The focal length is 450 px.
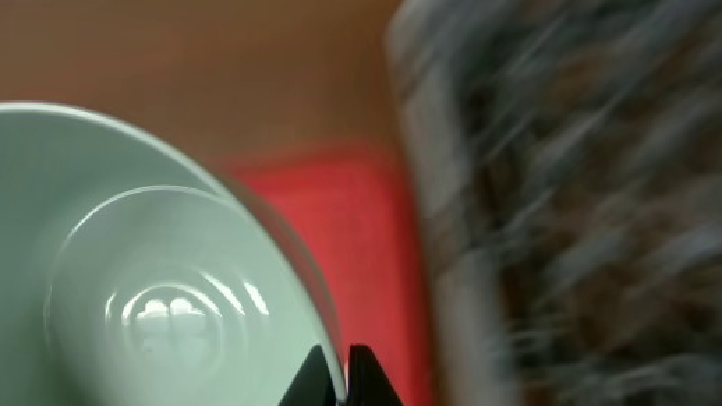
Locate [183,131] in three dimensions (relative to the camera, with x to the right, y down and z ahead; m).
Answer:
(-0.151, -0.061, 0.377)

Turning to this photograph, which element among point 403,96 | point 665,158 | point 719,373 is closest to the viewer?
point 719,373

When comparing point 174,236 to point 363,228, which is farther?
point 363,228

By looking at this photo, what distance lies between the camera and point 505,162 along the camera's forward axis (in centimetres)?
29.2

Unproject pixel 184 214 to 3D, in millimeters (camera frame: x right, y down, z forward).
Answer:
(-51, 3, 128)

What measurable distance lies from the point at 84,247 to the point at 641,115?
29.8 centimetres

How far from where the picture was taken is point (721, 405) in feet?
0.750

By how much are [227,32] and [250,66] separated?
47mm

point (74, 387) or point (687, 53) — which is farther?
point (687, 53)

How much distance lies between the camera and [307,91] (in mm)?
358

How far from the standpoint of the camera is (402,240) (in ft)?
0.970

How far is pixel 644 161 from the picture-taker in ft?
0.885

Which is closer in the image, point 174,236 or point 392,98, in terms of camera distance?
point 174,236

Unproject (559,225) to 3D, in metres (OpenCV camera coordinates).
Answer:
(0.117, 0.013, 0.273)

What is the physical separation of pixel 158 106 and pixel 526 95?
0.304 m

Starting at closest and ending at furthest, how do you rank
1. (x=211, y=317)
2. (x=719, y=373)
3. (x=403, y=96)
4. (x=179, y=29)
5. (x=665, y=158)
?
(x=211, y=317), (x=719, y=373), (x=665, y=158), (x=403, y=96), (x=179, y=29)

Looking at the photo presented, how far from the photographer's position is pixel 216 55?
0.393 m

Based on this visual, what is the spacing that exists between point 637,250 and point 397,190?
0.141m

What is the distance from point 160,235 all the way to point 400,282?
0.186 m

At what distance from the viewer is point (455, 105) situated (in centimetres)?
31.2

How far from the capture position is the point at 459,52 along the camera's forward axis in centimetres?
30.6

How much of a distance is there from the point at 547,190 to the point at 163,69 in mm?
340

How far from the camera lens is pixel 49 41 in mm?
452
